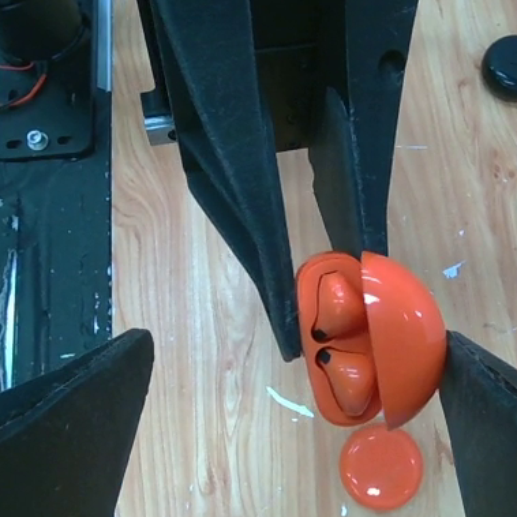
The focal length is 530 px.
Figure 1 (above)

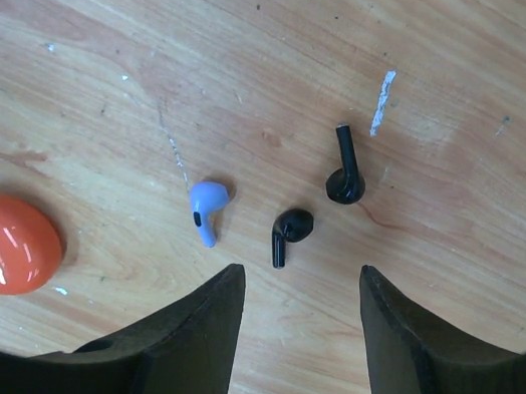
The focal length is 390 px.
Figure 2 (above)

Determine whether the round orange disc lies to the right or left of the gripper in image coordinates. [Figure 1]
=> right
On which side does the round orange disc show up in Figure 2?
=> left
